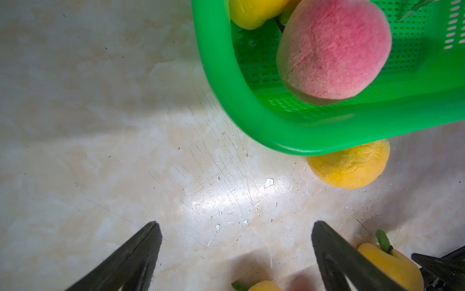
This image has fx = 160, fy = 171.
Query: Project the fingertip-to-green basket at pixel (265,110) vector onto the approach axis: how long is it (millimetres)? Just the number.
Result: 20
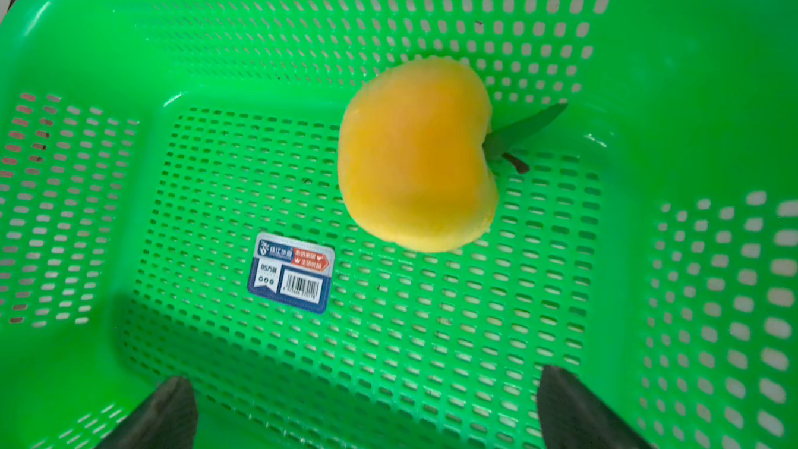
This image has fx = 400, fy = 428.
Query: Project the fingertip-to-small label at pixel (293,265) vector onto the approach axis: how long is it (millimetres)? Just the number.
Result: 126
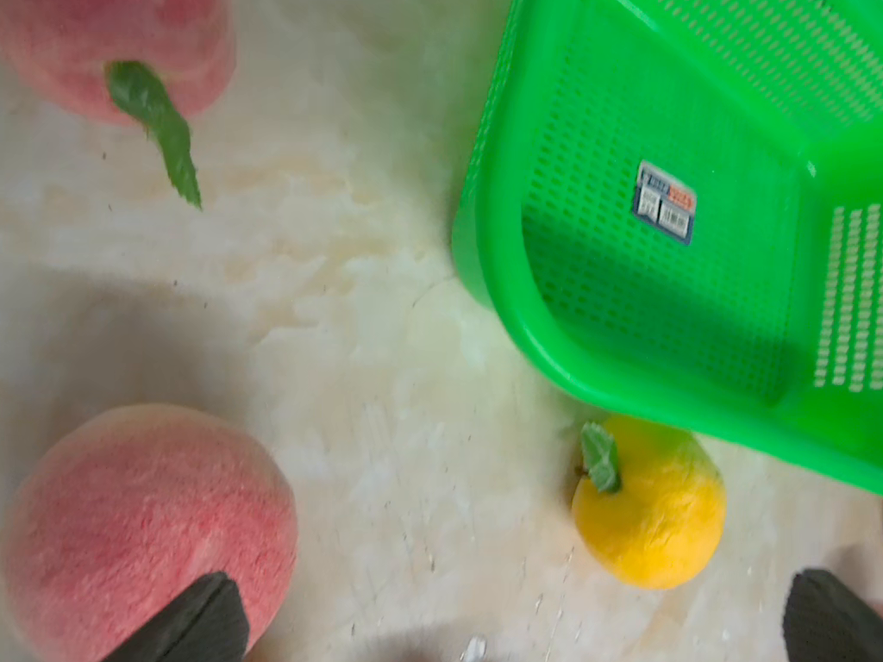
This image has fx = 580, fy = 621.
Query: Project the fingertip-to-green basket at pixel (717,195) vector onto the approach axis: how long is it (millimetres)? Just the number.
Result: 311
